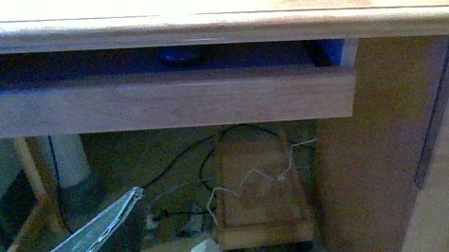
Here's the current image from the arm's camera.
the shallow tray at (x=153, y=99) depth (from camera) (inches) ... 13.7
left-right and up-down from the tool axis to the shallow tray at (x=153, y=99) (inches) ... left 4.4 / down 3.5
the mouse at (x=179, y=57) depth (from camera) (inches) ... 13.9
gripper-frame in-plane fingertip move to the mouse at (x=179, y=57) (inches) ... left 3.5 / down 2.3
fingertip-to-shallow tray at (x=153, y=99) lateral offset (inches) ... left 4.4
